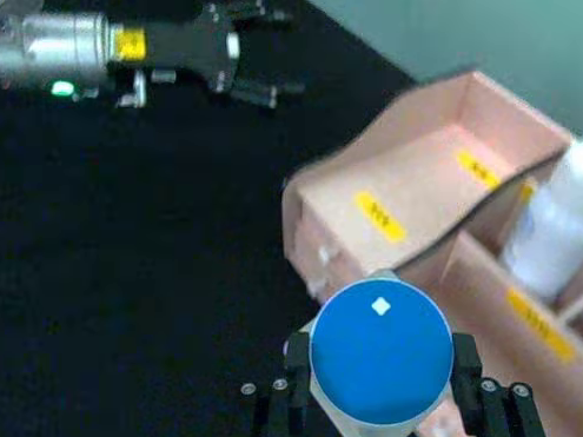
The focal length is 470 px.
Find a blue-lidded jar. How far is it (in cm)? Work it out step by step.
Position in the image: (381, 337)
Edges: (334, 295), (423, 416)
Span in pixels = sqrt((423 - 334)^2 + (416 - 295)^2) = 150 px
Actual span: about 4.8 cm
Depth = focal length * actual span / span in pixels = 470 * 4.8 / 150 = 15.0 cm
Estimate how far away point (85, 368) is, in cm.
32.2
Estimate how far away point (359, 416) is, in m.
0.146
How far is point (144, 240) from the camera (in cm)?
40.3
